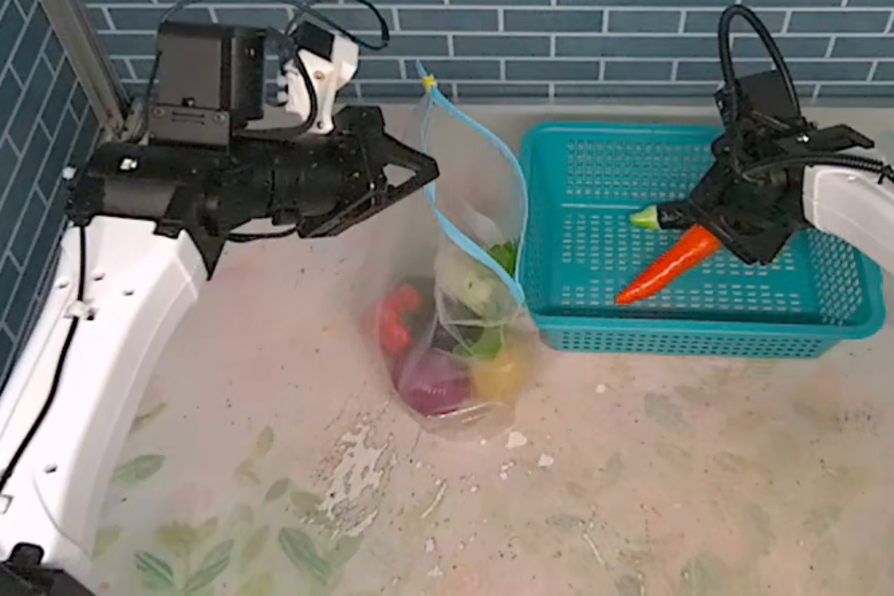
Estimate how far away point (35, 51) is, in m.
1.112
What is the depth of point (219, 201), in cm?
55.1
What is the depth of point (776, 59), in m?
0.957
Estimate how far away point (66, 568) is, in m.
0.432
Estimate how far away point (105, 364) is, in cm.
47.4
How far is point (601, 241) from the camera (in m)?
1.101
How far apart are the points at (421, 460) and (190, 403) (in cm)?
23.8
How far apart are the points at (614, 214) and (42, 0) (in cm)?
68.8
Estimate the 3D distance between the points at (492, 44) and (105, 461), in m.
0.805
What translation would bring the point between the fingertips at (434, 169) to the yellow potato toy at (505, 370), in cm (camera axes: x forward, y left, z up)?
14.9, -4.9, -18.2
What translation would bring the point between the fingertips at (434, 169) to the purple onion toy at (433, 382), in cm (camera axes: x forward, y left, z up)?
15.5, 1.9, -19.5
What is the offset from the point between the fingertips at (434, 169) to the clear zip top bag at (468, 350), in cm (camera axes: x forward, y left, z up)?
7.5, -2.0, -15.2
